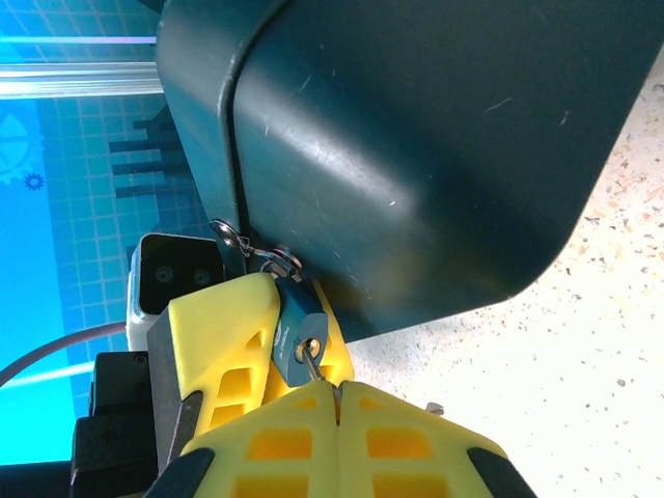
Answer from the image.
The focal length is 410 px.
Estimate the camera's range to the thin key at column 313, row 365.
119 millimetres
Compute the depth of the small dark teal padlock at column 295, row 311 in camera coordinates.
113 millimetres
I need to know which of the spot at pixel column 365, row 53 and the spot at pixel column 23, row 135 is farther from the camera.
The spot at pixel column 23, row 135
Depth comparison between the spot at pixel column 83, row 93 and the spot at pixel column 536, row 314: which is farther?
The spot at pixel column 83, row 93
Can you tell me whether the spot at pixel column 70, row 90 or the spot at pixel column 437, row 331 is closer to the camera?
The spot at pixel column 437, row 331
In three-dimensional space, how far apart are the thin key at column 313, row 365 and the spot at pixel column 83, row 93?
813 millimetres
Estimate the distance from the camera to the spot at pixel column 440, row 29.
61 millimetres
